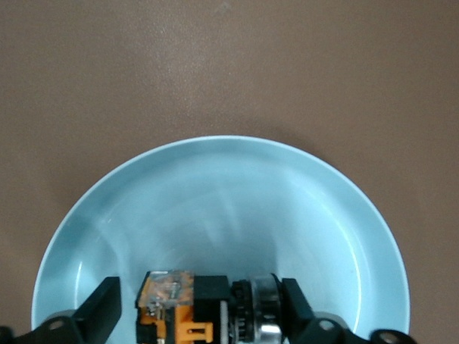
Question: I need to point straight at the pale blue plate located at (217, 197). How much left/right, how much up/down?
Answer: right by 0.4 inches / up by 2.2 inches

Question: Is the fingertip distance to the orange switch located at (194, 318) shorter than 3 inches? Write 1 for yes and 0 for no.
Answer: 1

Question: From where this photo was taken, how far away is the pale blue plate located at (217, 197)?
Answer: about 6.1 inches

